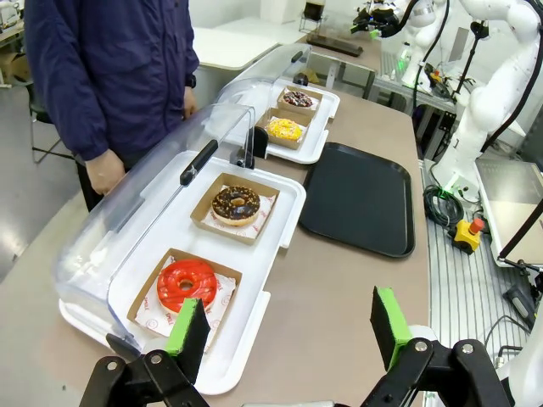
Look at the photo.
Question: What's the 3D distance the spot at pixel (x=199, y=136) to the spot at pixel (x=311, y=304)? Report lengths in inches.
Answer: Approximately 13.0 in.

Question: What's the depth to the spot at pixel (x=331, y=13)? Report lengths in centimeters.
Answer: Roughly 234.8 cm from the viewpoint.

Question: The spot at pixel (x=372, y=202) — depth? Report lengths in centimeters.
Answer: 69.3 cm or so.

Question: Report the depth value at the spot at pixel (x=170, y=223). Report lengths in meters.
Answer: Approximately 0.554 m.

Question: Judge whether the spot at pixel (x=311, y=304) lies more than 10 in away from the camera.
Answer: Yep.

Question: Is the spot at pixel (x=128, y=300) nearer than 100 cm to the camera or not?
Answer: Yep.

